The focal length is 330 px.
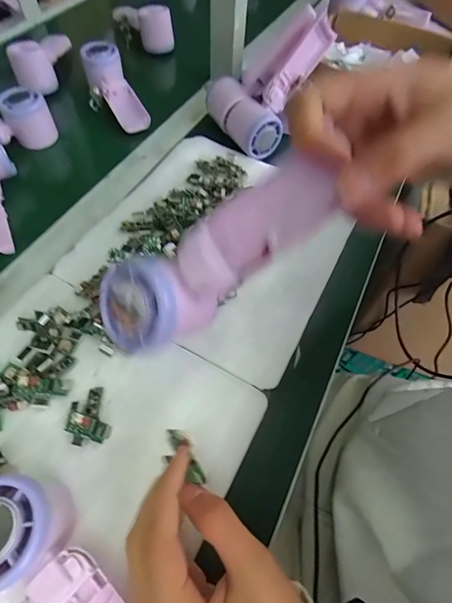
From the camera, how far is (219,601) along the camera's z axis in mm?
166

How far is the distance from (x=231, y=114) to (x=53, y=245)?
0.28 metres

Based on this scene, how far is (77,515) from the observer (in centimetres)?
22.8

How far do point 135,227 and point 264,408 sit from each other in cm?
22.6

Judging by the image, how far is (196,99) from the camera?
0.51 meters

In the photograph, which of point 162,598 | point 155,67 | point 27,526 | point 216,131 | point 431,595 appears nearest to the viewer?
point 162,598

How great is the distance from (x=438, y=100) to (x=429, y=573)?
0.31m

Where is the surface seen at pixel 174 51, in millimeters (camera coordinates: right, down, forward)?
(-91, -443, 583)

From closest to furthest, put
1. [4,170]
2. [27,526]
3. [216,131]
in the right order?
[27,526]
[4,170]
[216,131]

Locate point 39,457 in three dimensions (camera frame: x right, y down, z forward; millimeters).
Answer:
(-140, 117, 247)

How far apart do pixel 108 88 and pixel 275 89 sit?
0.803 ft

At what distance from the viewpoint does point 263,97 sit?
413mm

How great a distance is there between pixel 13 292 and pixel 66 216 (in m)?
0.10

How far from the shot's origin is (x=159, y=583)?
0.16m

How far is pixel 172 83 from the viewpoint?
1.949 ft

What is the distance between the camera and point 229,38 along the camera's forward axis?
0.47 m

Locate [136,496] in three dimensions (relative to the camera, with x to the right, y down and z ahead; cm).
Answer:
(-6.6, 14.3, 24.2)

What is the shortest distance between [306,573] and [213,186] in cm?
41.6

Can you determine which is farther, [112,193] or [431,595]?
[112,193]

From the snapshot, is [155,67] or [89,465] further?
[155,67]

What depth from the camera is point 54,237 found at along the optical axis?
354 millimetres

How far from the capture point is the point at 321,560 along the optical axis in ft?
1.09

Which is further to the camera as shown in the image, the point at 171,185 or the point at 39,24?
the point at 39,24
